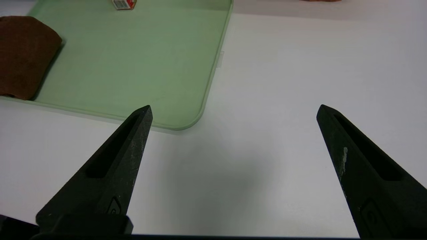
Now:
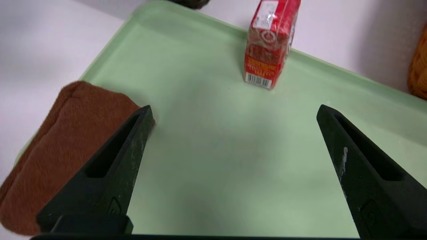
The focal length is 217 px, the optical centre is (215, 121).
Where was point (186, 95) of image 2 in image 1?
[81, 24]
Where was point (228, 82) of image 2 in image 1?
[107, 11]
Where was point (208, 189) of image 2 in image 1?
[97, 63]
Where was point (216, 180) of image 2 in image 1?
[102, 58]
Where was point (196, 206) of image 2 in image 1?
[90, 73]
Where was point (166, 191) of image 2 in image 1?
[72, 71]
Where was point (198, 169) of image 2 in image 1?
[91, 56]
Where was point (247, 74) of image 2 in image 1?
out of view
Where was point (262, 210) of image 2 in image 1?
[129, 63]
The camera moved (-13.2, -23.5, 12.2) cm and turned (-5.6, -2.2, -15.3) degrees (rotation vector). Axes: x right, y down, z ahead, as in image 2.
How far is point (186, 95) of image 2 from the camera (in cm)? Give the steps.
Same point in image 1: (81, 24)
Lens distortion: small
With the camera's turn undone = (81, 24) rotated by (5.6, 2.2, 15.3) degrees = (119, -33)
Shift in y = -33 - 95 = -128 px
Pixels from centre = -33 - 121 = -154 px
Depth = (focal length * move down - pixels from centre * move ahead) / shift = (217 * (-23.5) - (-154) * 12.2) / (-128) = (-5099.5 - (-1878.8)) / (-128) = -3220.7 / (-128) = 25.2 cm
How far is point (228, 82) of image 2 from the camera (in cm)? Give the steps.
Same point in image 1: (107, 11)
Lens distortion: small
With the camera's turn undone = (107, 11) rotated by (5.6, 2.2, 15.3) degrees = (148, -40)
Shift in y = -40 - 82 = -122 px
Pixels from centre = -40 - 121 = -161 px
Depth = (focal length * move down - pixels from centre * move ahead) / shift = (217 * (-23.5) - (-161) * 12.2) / (-122) = (-5099.5 - (-1964.2)) / (-122) = -3135.3 / (-122) = 25.7 cm
